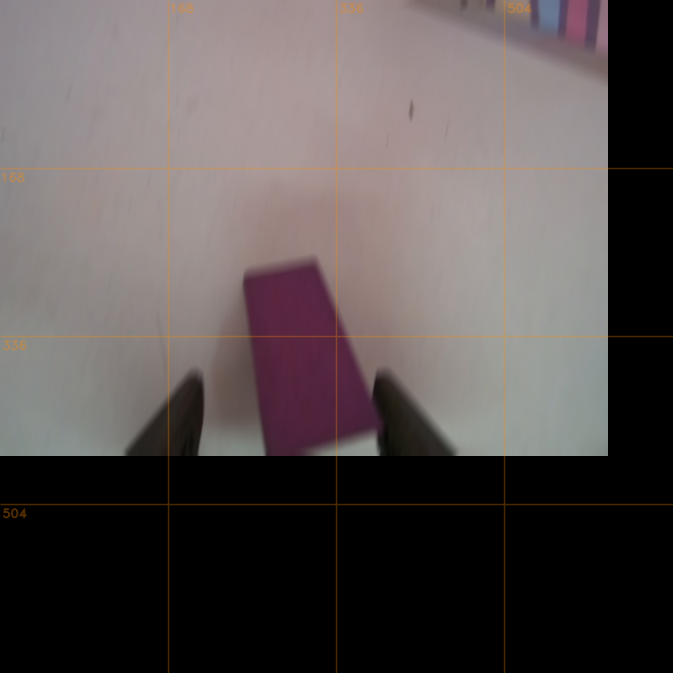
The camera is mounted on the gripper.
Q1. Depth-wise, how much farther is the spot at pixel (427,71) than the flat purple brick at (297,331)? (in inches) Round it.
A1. 2 inches

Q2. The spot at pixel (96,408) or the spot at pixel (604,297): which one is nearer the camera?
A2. the spot at pixel (96,408)

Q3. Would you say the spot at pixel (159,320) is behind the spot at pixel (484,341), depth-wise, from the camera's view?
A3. no

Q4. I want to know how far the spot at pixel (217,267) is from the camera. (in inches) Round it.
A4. 4 inches

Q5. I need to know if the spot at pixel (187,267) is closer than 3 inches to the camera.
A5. no

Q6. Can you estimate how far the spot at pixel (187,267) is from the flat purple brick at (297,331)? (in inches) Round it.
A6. 2 inches

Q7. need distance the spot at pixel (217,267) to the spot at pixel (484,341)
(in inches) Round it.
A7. 4 inches

